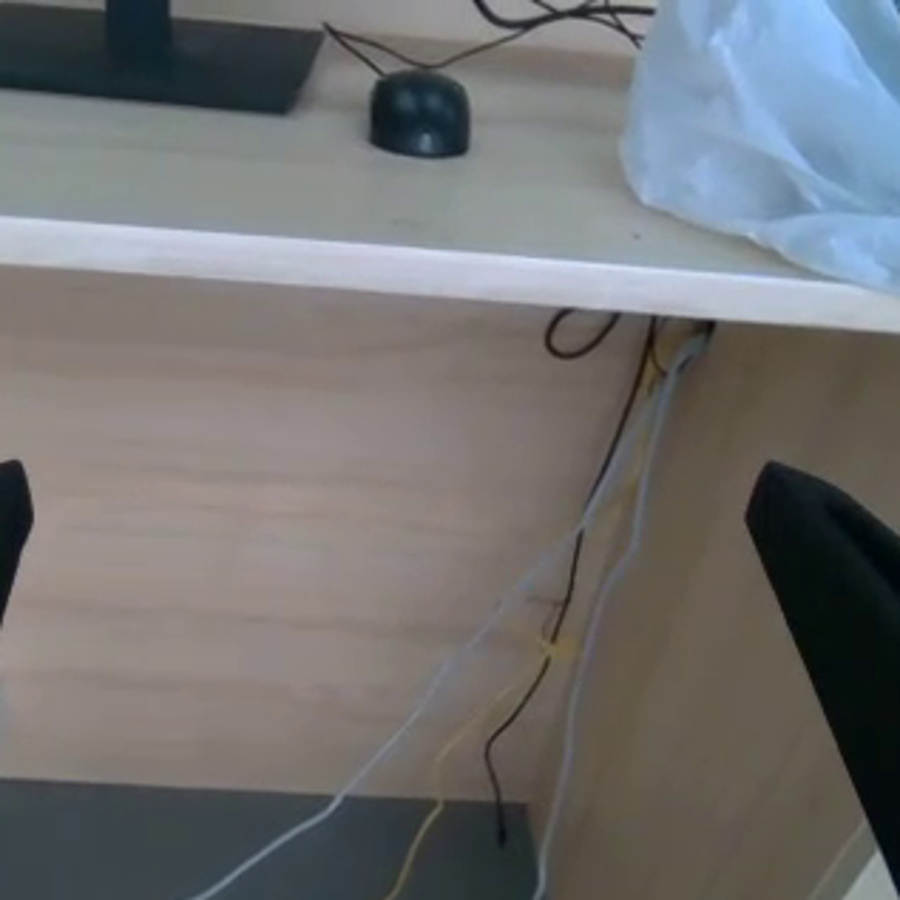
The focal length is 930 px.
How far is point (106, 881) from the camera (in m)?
1.156
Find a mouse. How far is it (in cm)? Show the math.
Location: (421, 129)
Edge pixels: (370, 114), (469, 114)
Apparent span = 469 − 370 = 99 px
True span ≈ 5.0 cm
Distance from the camera = focal length × true span ÷ apparent span = 930 × 5.0 ÷ 99 = 47.0 cm
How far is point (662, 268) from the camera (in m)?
0.369
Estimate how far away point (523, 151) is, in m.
0.477
